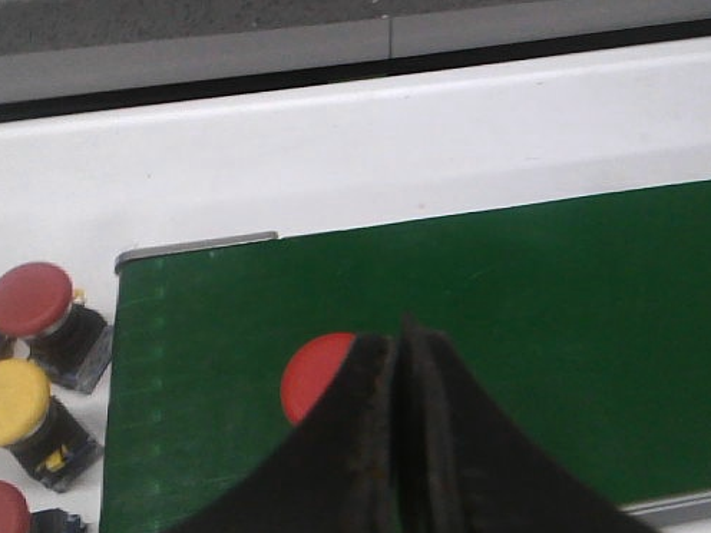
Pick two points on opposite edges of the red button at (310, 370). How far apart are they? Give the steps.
Physical size ≈ 3.7 cm
Opposite edges: (284, 410), (335, 333)
Apparent size = √((335 − 284)² + (410 − 333)²) = 92 px
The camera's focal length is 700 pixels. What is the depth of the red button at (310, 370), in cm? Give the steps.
Depth = focal length × physical size / apparent size = 700 × 3.7 / 92 = 28.2 cm
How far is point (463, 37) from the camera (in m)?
0.499
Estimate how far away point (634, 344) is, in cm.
31.7
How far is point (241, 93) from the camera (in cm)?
50.1
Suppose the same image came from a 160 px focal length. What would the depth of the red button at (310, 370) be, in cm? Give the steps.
Depth = focal length × physical size / apparent size = 160 × 3.7 / 92 = 6.4 cm
